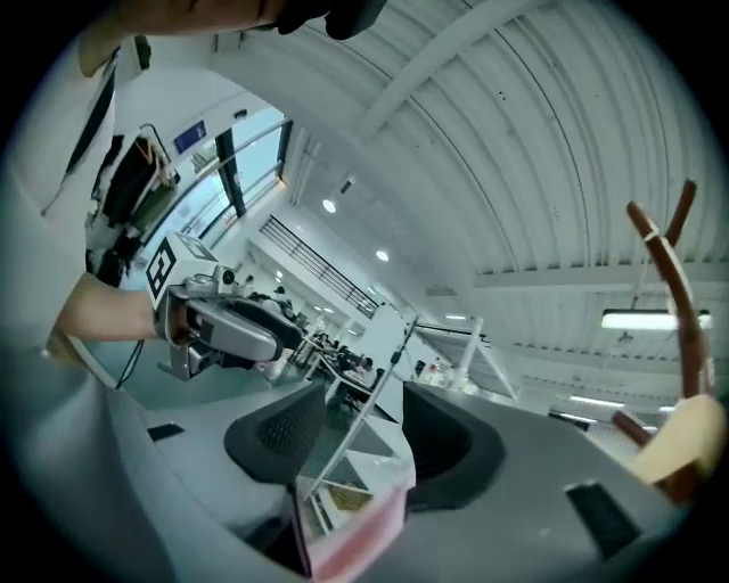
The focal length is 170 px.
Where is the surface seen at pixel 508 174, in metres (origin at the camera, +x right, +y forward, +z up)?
(1.090, 0.915, 0.867)

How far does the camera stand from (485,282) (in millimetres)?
1843

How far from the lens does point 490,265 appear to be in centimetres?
174.1

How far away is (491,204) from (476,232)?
1.226 feet

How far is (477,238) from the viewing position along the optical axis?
1581 mm

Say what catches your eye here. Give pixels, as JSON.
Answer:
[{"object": "hanger", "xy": [690, 342]}]

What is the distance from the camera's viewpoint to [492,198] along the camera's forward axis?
3.795 ft

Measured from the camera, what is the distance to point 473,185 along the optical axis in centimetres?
118.6

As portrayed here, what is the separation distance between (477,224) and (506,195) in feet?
1.40

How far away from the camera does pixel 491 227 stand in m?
1.39

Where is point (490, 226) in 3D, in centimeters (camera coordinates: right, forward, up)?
(122.7, 138.4, 62.1)

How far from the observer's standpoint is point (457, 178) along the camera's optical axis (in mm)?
1224

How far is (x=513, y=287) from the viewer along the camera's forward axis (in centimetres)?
152.2
